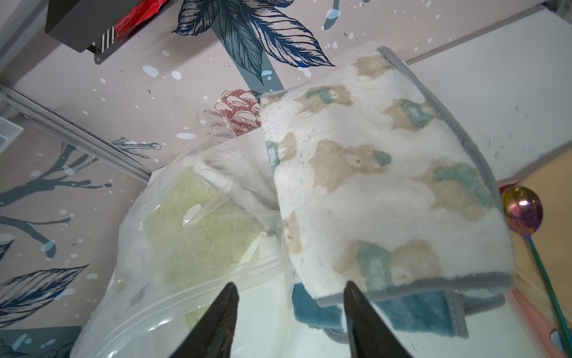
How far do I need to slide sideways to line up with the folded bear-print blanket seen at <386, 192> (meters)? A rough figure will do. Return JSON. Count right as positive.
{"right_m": 0.09}
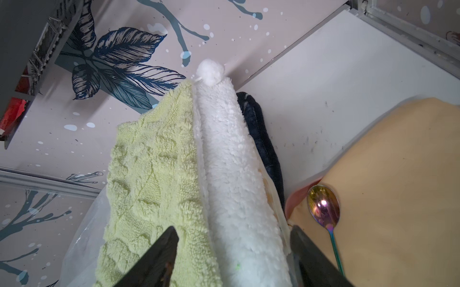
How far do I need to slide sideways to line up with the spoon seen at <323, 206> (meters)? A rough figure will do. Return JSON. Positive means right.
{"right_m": 0.12}
